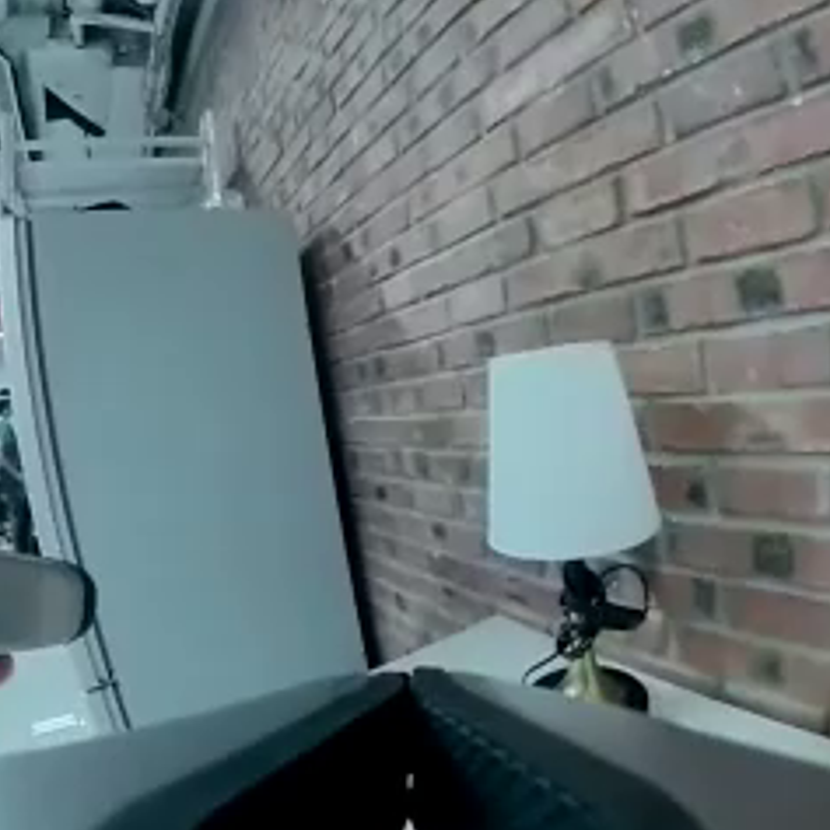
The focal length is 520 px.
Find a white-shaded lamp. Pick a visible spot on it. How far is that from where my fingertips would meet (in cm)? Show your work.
Where the fingertips would meet: at (373, 658), depth ~ 10.7 cm
White-shaded lamp: at (569, 481), depth ~ 42.1 cm
Ahead = object depth - fingertip depth = 42.1 - 10.7 = 31.4 cm
Right of the fingertips ~ 14.1 cm
Down from the fingertips ~ 0.5 cm
Distance = sqrt(ahead**2 + right**2 + down**2) = sqrt(31.4**2 + 14.1**2 + 0.5**2) = 34.4 cm
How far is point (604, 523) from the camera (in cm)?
41.0
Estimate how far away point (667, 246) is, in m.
0.46
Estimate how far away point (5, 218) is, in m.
0.74
